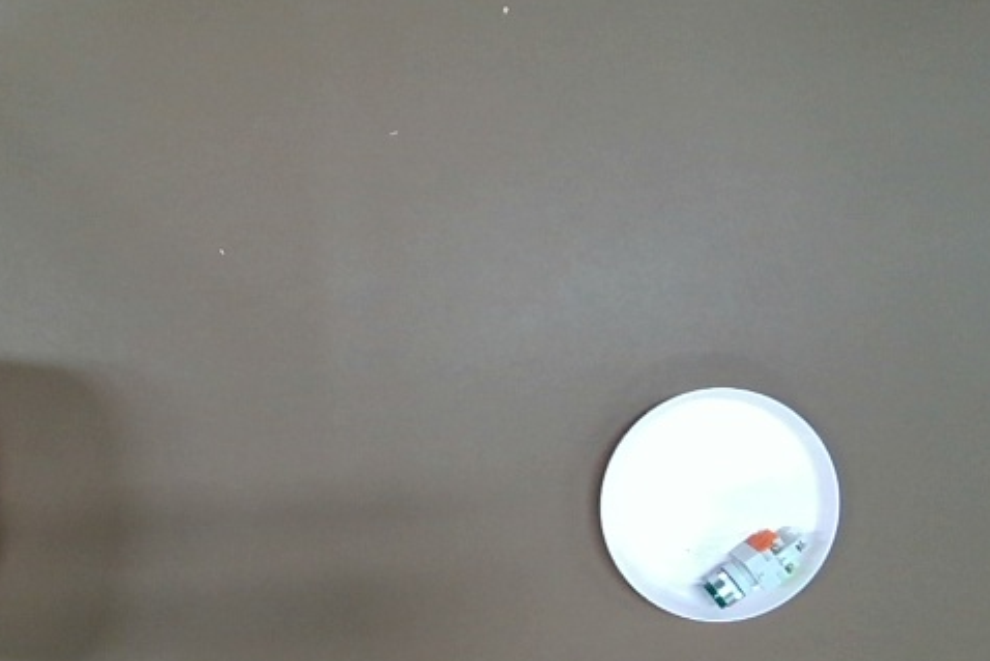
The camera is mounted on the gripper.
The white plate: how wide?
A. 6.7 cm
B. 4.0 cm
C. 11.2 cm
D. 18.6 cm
D

